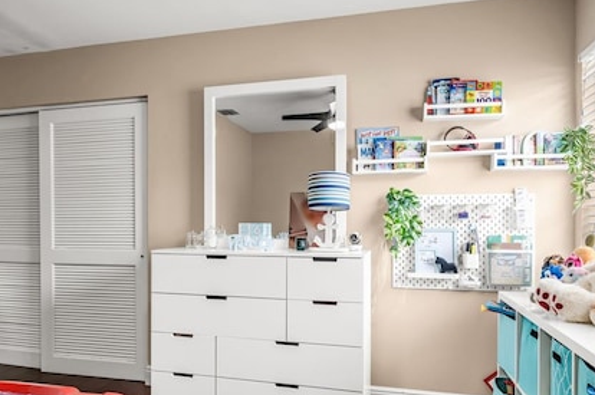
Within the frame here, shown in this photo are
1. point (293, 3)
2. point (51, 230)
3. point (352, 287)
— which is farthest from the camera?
point (51, 230)

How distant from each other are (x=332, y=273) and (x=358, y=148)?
2.86 ft

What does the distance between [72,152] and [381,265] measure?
2.47 metres

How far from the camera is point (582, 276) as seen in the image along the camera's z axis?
176 centimetres

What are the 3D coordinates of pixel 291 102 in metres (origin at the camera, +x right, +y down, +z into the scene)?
(-0.05, -0.61, 2.83)

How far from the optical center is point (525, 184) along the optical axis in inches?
102

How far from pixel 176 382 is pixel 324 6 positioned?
2.47 m

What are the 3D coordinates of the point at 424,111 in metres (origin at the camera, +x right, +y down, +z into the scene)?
(0.76, -0.51, 2.65)

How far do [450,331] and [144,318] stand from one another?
2.14 meters

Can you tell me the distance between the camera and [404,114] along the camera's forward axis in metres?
2.74

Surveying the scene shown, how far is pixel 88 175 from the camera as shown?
10.6ft

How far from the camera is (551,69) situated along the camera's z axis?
2615mm

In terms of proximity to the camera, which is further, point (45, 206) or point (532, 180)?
point (45, 206)

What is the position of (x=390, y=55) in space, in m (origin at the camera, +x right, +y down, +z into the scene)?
(0.57, -0.88, 2.78)

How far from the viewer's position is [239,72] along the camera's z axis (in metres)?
2.97

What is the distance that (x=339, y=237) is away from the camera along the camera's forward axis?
8.81ft

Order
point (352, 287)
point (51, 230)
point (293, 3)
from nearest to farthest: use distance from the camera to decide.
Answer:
1. point (352, 287)
2. point (293, 3)
3. point (51, 230)

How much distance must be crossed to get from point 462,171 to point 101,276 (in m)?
2.67

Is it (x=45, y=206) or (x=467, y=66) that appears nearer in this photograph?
(x=467, y=66)

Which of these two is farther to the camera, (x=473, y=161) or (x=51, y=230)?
(x=51, y=230)

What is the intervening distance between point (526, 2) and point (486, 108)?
67 cm

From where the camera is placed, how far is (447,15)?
273cm

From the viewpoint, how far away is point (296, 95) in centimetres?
282
